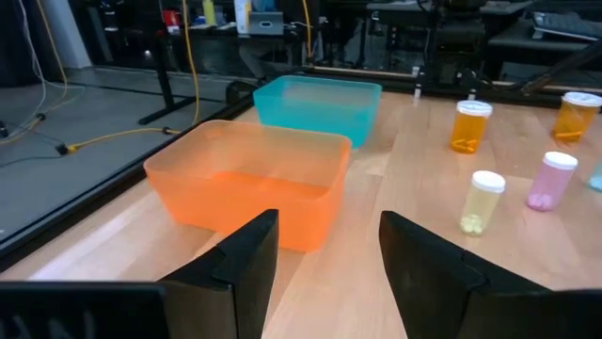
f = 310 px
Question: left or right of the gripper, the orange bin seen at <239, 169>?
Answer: Left.

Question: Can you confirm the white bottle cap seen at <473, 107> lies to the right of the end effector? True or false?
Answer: True.

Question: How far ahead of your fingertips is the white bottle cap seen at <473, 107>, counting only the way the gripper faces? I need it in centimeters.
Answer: Approximately 32.2 centimeters.

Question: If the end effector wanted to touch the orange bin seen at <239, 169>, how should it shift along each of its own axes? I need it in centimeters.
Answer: Left by 9.3 centimeters, down by 7.3 centimeters, forward by 27.0 centimeters.

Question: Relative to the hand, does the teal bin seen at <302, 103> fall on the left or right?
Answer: Left.

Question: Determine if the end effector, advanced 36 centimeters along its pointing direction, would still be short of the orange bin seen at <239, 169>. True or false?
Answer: False.

